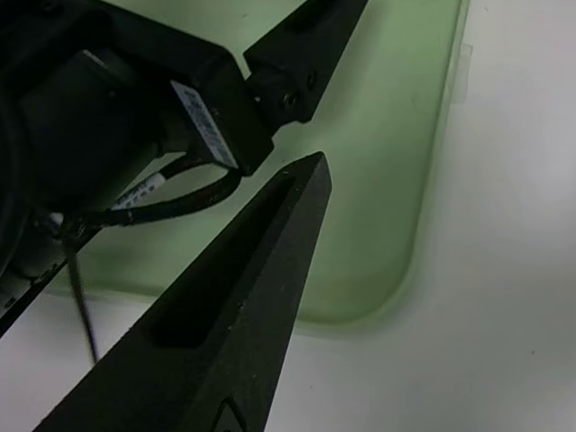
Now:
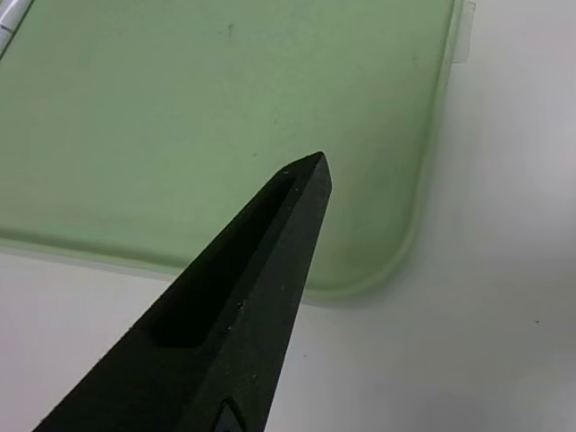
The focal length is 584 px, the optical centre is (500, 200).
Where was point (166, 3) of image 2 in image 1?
hidden
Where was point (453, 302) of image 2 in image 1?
[459, 324]
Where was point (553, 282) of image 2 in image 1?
[552, 302]
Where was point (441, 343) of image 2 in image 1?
[448, 363]
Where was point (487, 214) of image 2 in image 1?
[489, 240]
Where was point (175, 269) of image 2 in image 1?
hidden
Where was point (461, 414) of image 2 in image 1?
[470, 430]
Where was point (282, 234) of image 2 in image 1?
on the gripper
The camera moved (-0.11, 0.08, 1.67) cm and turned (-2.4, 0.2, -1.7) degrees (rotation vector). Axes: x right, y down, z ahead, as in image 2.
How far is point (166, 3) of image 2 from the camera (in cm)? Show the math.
Same point in image 1: hidden, so can't triangulate
Depth by eye ≈ 28.3 cm
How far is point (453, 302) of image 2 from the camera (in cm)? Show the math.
Same point in image 1: (459, 324)
Lens distortion: small
Without the rotation = (459, 324) rotated by (2.4, -0.2, 1.7) degrees = (454, 297)
Parallax in y = 297 - 302 = -5 px, too small to triangulate
Depth by eye ≈ 23.2 cm
